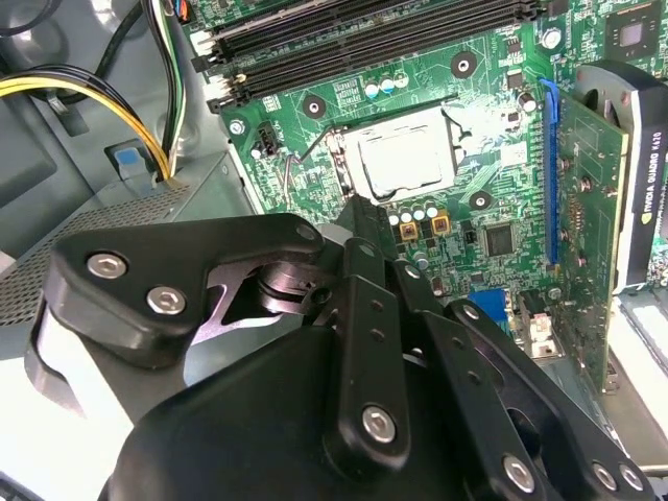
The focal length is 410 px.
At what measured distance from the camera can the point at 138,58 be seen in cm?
21.7

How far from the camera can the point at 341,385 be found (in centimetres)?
6.9

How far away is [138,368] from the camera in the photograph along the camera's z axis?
2.79 inches

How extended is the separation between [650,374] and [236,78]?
26.4cm

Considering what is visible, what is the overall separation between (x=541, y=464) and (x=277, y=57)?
0.19 metres

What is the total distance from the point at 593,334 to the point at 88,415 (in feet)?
0.72

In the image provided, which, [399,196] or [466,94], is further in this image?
[399,196]

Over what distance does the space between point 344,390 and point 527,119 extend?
19.1 cm

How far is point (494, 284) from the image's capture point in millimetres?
269

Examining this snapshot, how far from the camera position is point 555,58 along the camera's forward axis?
7.49 inches

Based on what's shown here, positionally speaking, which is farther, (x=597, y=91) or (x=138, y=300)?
(x=597, y=91)

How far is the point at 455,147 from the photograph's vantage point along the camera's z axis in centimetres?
21.7

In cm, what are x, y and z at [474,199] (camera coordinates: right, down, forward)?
(8.0, -2.8, 23.5)

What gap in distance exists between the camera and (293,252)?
110mm

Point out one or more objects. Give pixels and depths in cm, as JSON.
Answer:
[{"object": "graphics card", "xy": [579, 209], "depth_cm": 18.8}]

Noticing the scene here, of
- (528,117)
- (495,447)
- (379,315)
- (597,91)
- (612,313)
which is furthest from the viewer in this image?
(528,117)

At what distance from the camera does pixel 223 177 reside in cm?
23.0

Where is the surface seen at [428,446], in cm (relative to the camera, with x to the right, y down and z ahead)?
(1.7, 3.4, 7.1)
